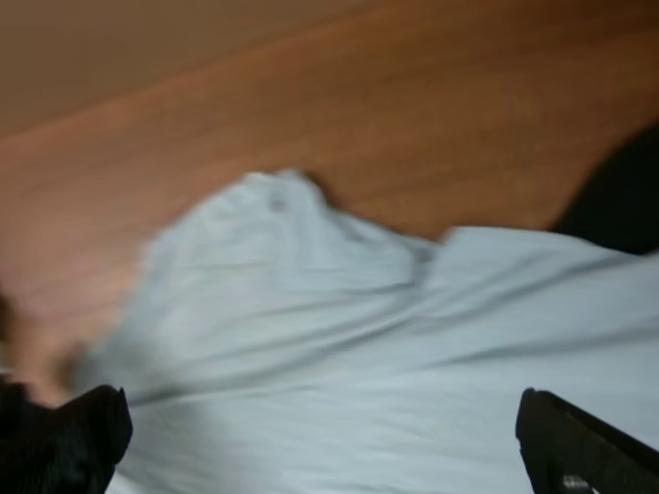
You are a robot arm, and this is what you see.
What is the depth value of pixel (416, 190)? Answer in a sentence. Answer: From the viewpoint of this photo, pixel (416, 190) is 47.0 cm away.
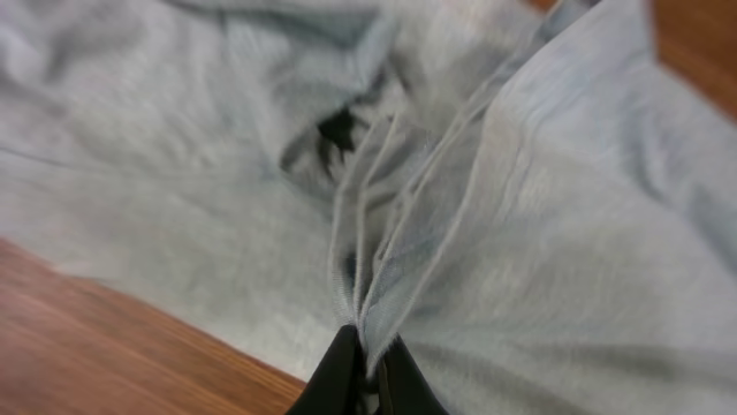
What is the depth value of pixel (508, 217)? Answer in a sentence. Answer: From the viewpoint of this photo, pixel (508, 217) is 16.1 cm away.
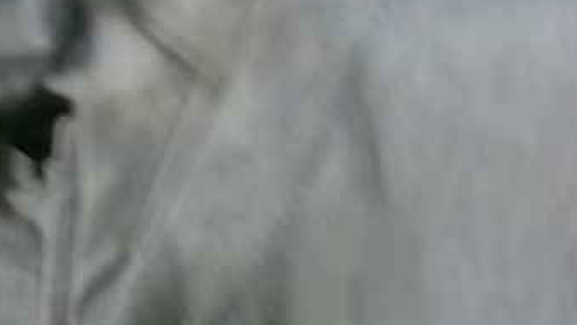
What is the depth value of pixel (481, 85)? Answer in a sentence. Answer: From the viewpoint of this photo, pixel (481, 85) is 11.8 cm away.
